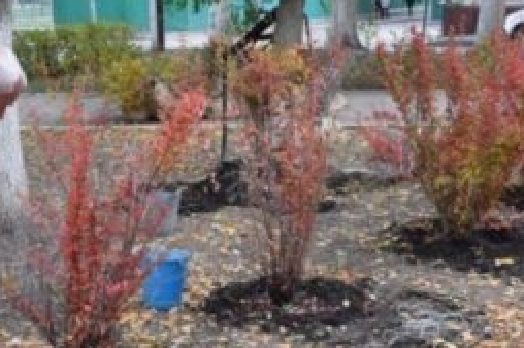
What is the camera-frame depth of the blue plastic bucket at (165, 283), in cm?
585.5
